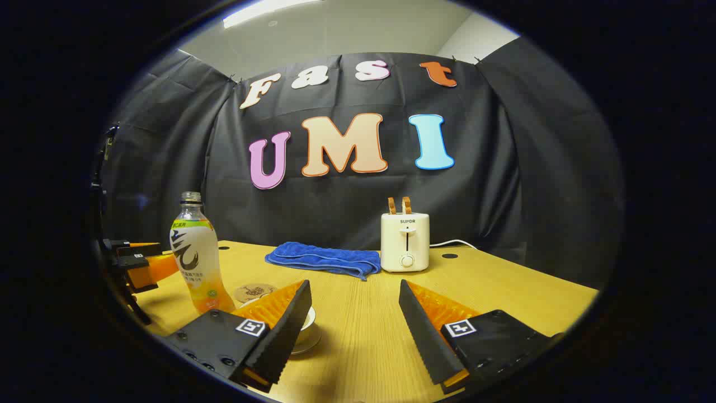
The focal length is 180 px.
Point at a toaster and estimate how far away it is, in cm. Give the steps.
Location: (405, 242)
Opposite edges: (380, 242), (429, 242)
Size in the image = 429 − 380 = 49 px
True size ≈ 12.0 cm
Distance = focal length × true size / size in the image = 180 × 12.0 / 49 = 44.1 cm
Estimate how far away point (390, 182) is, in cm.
72.5
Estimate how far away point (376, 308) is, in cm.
25.5
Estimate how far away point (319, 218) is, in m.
0.767
